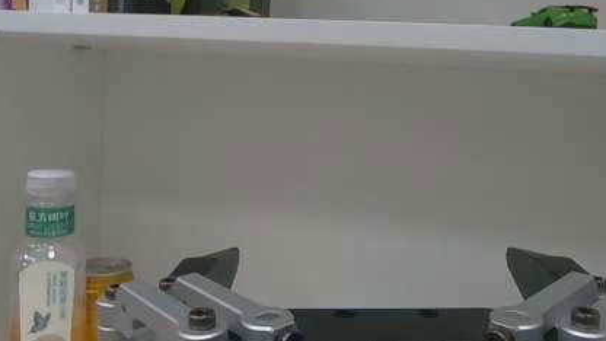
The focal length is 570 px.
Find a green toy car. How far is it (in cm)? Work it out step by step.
Position in the image: (554, 18)
Edge pixels: (525, 16), (596, 16)
Size in pixels = 596 - 525 = 71 px
Actual size ~ 5.3 cm
Depth = focal length * actual size / size in pixels = 570 * 5.3 / 71 = 42.5 cm
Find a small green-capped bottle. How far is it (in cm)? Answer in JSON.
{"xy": [48, 283], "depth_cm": 50.0}
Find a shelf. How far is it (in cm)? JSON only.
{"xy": [357, 40], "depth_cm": 41.7}
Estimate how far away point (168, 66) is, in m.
0.711
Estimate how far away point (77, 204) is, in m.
0.700
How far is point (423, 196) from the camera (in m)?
0.649
